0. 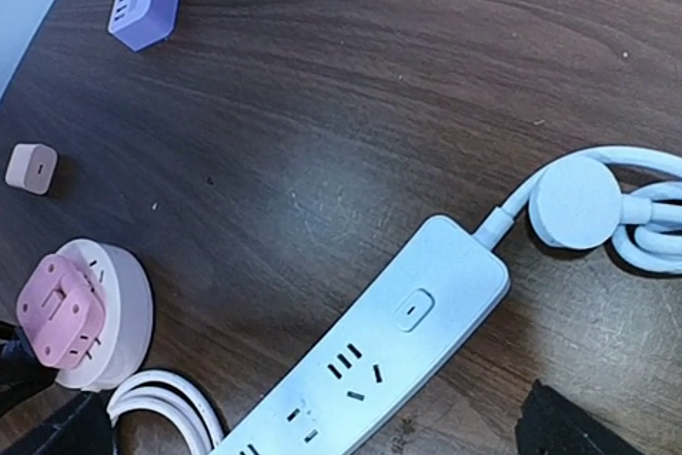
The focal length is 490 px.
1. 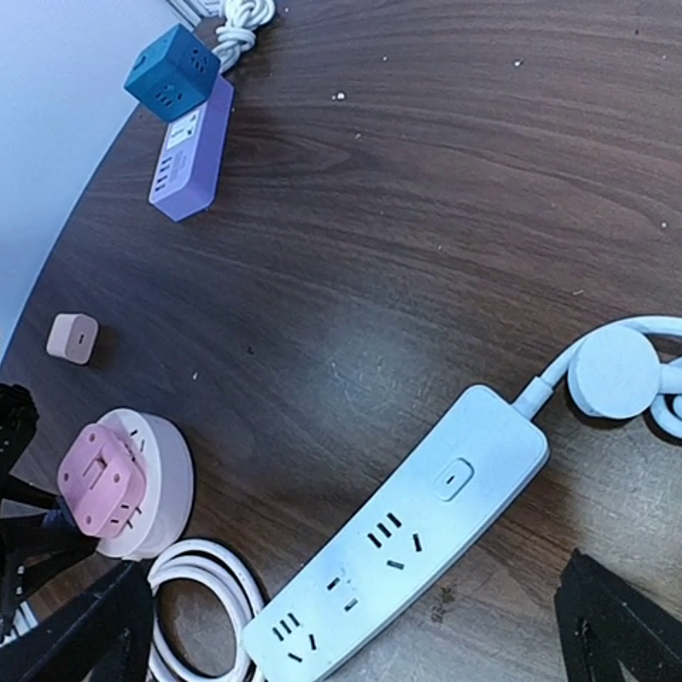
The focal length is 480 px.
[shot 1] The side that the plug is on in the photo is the left.
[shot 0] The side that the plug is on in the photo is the left.
